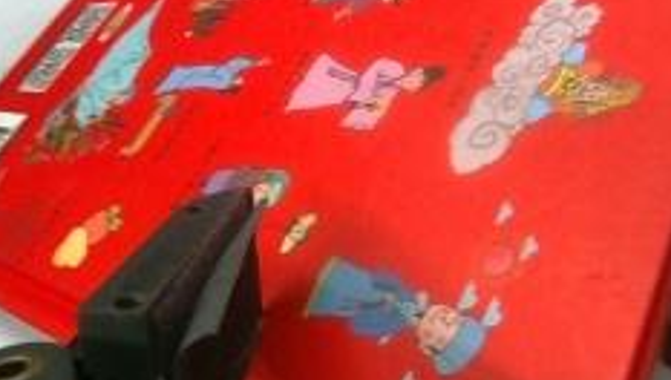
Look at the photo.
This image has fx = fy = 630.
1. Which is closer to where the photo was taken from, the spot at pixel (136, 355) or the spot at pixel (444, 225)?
Should be the spot at pixel (136, 355).
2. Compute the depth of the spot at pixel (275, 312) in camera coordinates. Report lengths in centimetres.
Approximately 10 centimetres.
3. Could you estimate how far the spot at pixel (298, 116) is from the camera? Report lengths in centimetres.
14 centimetres.
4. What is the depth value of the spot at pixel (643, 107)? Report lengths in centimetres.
Depth: 9 centimetres.
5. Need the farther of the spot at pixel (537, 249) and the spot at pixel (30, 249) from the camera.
The spot at pixel (30, 249), by depth.
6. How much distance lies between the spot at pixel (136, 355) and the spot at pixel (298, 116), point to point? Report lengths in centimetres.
8 centimetres or so.
